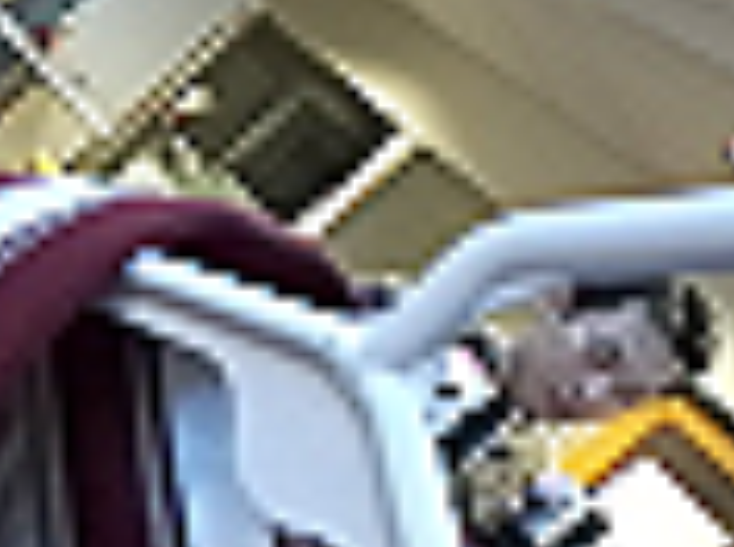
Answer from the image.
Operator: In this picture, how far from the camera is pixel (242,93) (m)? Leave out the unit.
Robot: 4.30
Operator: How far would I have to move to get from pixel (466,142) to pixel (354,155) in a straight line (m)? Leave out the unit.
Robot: 0.43
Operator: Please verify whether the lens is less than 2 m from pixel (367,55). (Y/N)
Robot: N
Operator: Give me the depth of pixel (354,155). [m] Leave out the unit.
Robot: 4.44
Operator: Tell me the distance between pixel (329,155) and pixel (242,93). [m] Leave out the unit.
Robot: 0.42
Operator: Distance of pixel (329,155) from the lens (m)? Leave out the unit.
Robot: 4.42
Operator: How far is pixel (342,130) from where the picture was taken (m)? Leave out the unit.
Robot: 4.41
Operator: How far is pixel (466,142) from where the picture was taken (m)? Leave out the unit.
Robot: 4.45
